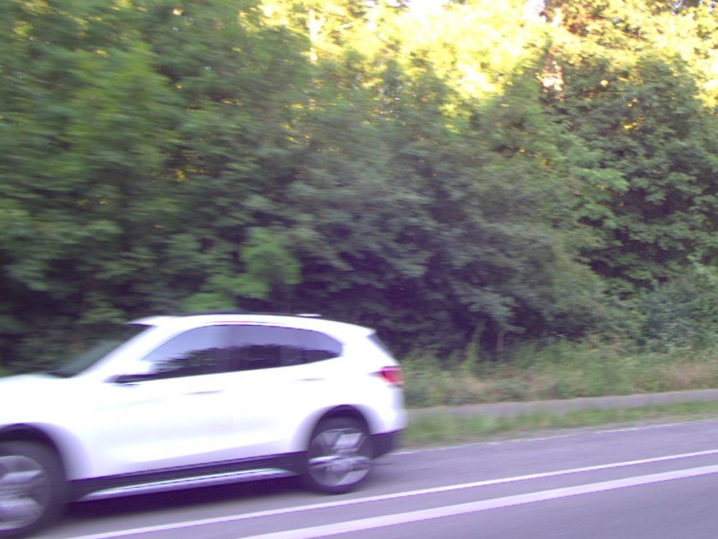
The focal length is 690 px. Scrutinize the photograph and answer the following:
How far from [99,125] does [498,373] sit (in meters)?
10.1

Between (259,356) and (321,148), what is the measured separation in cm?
707

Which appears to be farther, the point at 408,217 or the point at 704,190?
the point at 704,190

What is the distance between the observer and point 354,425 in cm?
637

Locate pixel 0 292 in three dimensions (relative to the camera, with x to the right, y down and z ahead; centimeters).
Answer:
(-626, 38, 1220)

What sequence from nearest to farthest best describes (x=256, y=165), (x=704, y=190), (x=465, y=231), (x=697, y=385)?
(x=256, y=165) < (x=465, y=231) < (x=697, y=385) < (x=704, y=190)

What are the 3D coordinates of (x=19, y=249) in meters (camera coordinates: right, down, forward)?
(-5.05, -0.28, 10.42)

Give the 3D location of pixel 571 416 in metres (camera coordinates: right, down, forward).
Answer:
(3.57, 2.37, 11.47)

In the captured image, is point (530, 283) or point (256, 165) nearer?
point (256, 165)

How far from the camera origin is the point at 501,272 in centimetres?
1690

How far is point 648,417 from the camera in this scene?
1116 centimetres

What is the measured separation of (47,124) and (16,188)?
6.36 feet

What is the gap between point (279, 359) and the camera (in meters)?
6.02

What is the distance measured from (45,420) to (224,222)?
843 cm

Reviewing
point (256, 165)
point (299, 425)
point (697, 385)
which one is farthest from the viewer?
point (697, 385)

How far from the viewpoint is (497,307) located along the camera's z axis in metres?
14.5

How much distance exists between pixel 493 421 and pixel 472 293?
479cm

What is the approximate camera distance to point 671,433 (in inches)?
371

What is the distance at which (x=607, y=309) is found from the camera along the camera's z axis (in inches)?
735

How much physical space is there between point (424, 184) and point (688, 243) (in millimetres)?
13518

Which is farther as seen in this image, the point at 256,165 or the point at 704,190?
the point at 704,190

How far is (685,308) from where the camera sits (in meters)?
20.8

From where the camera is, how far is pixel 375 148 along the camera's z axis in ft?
48.8
